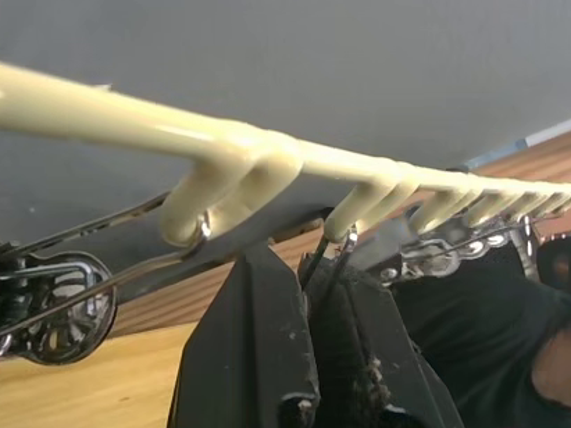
Q: Estimate the distance from the camera to the surface at (125, 384).
A) 37.4 cm
B) 329.5 cm
C) 159.6 cm
D) 77.3 cm
A: A) 37.4 cm
Q: So how far away from us is the surface at (496, 341) in this picture?
A) 93.0 cm
B) 160.4 cm
A: A) 93.0 cm
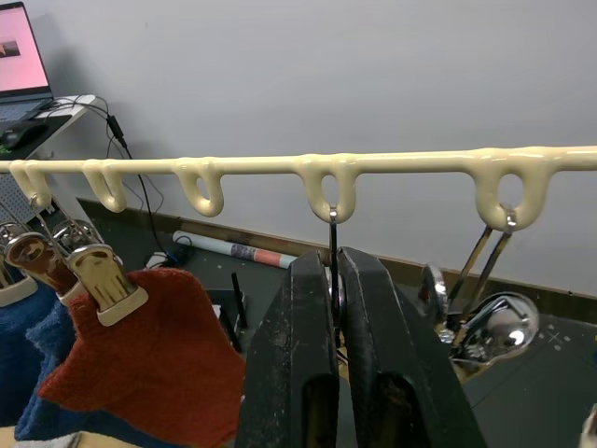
Q: Estimate the distance from the camera to the surface at (22, 57).
A) 191.4 cm
B) 95.9 cm
C) 135.5 cm
D) 270.4 cm
A: B) 95.9 cm
Q: So how far away from us is the surface at (495, 171) in this picture?
A) 6.2 cm
B) 9.4 cm
C) 14.3 cm
D) 4.0 cm
A: B) 9.4 cm
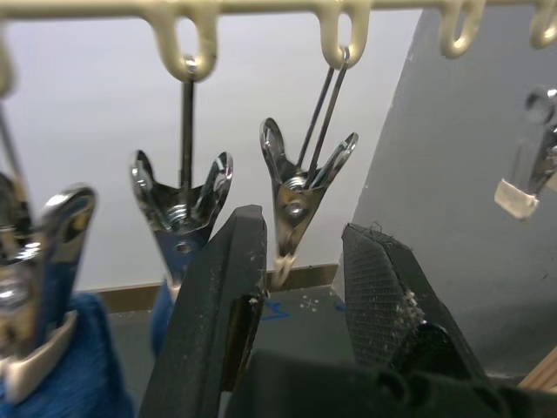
Q: Estimate the distance from the camera to the surface at (380, 289).
A) 4.6 cm
B) 7.8 cm
A: B) 7.8 cm
Q: So how far away from us is the surface at (437, 323) in this picture?
A) 3.9 cm
B) 1.4 cm
C) 2.3 cm
D) 6.5 cm
A: D) 6.5 cm
